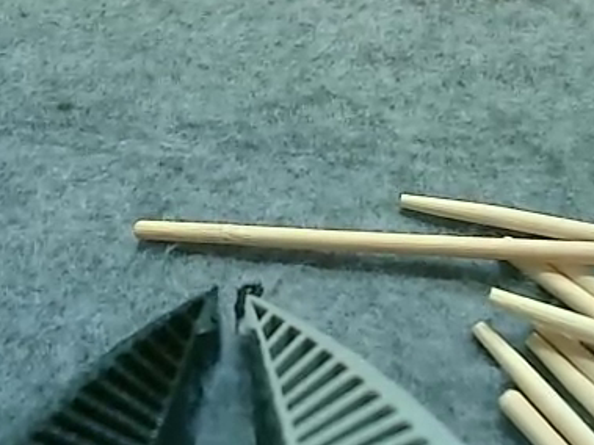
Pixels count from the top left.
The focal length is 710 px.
* **farther from lens, the point at (97, 14) or the point at (179, 339):** The point at (97, 14).
* **more distant of the point at (181, 182) / the point at (568, 362):** The point at (181, 182).
* **the point at (275, 152) depth:** 211 millimeters.
* **the point at (97, 14)–the point at (568, 362) distance:** 185 millimeters.
* **measured distance the point at (179, 339) to the point at (275, 152):** 100 millimeters.
* **the point at (232, 44) z-depth:** 232 millimeters.
* **depth at the point at (90, 43):** 239 millimeters.
